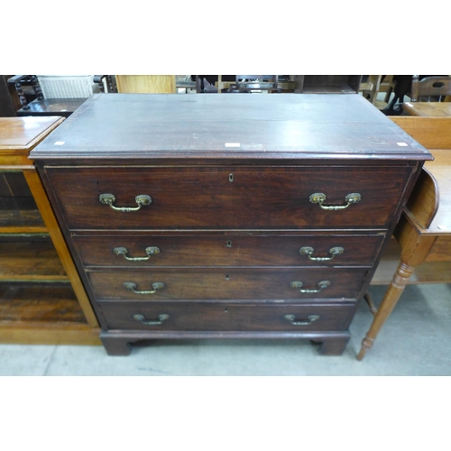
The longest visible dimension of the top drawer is 92.3 cm.
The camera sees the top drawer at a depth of 107.6 cm.
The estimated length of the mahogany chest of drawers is 98.0 cm.
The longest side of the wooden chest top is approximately 106.0 cm.
